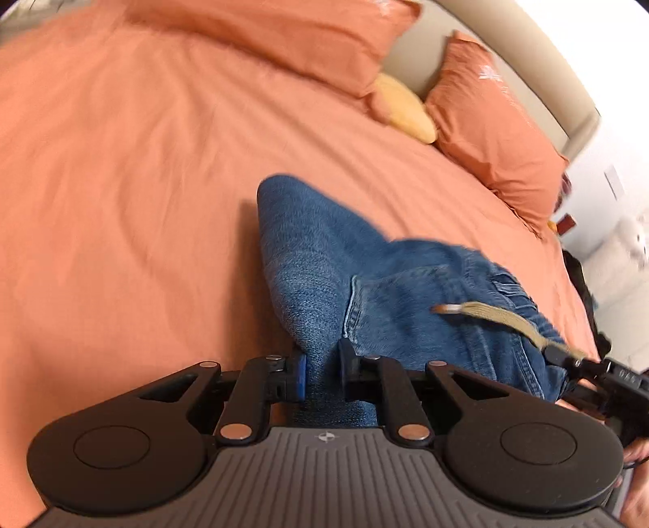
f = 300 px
Locate the beige headboard and estimate the distance from the camera (inches). x=540, y=81, 30.6 in
Give a pixel on the bed, and its distance along the optical axis in inches. x=121, y=182, 8.3 in
How far into the scene is the yellow cushion near x=405, y=109, counting from the camera in inches? About 26.5 in
